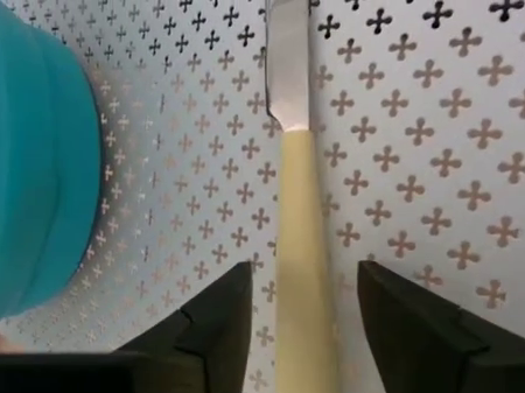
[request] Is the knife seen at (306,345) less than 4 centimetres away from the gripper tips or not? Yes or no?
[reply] yes
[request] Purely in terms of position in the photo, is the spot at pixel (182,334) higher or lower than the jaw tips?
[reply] lower
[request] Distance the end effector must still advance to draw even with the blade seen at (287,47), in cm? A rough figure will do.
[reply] 3 centimetres
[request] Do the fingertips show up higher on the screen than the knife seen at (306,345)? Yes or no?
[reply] yes
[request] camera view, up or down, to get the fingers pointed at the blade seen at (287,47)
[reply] up
